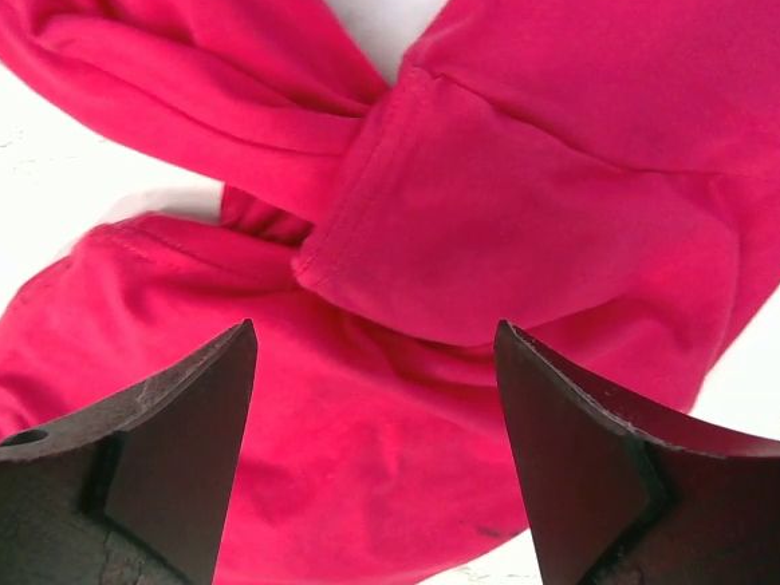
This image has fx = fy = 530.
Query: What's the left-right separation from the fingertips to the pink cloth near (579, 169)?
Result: Right: 7.6 cm
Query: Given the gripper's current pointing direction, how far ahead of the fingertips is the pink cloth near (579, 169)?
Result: 6.9 cm
